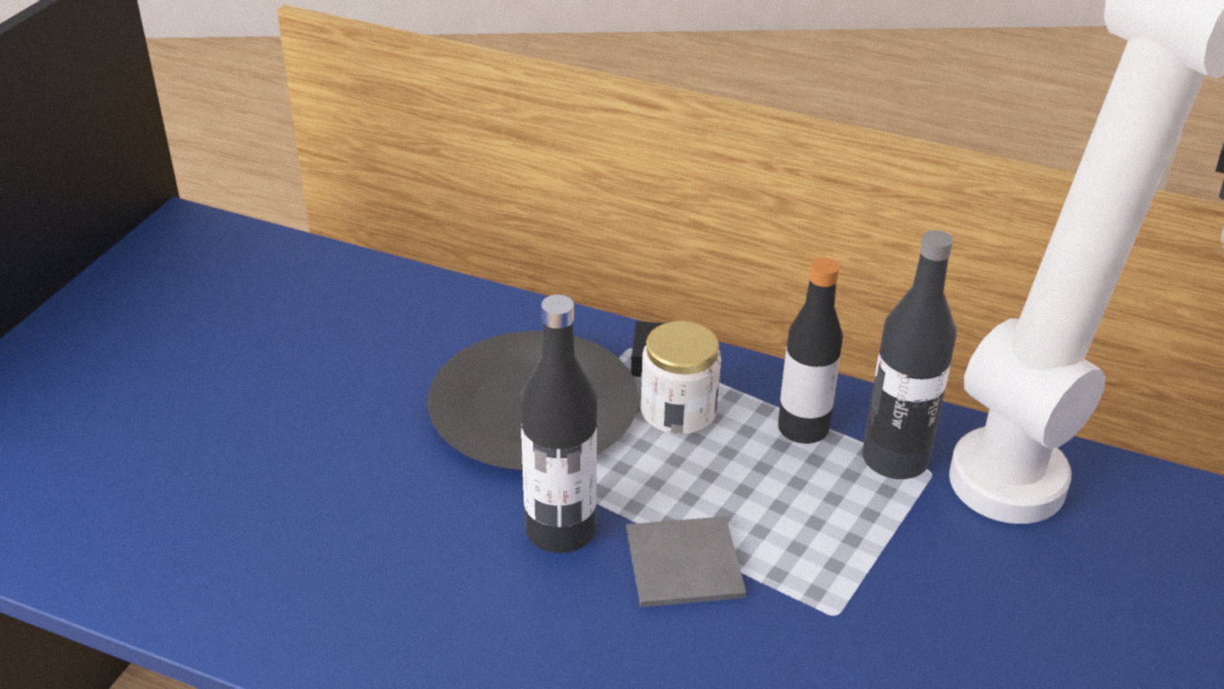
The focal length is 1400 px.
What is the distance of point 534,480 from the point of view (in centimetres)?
142.4

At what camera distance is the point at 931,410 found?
4.958ft

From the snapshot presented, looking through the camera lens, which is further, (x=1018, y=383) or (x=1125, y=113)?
(x=1018, y=383)

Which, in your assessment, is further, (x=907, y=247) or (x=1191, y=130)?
(x=1191, y=130)

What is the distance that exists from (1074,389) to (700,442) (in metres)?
0.420

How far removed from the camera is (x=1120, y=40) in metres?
3.904

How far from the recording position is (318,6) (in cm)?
380.9

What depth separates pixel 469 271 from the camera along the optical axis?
231.9cm

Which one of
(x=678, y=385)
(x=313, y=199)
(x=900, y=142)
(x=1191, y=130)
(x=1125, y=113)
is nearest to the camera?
(x=1125, y=113)

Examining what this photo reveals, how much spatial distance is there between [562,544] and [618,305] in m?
0.814

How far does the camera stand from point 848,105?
3.600 meters

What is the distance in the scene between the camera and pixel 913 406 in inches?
59.08

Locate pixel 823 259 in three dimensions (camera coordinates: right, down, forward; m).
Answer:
(0.226, -0.090, 1.498)

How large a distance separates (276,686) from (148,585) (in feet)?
0.652

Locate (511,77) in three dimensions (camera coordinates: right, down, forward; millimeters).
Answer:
(-148, -391, 2055)

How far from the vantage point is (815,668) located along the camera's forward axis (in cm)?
136.5

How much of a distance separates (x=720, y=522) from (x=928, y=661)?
262 mm

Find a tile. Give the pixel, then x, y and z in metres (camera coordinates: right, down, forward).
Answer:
(685,562), at (0.076, 0.226, 1.458)
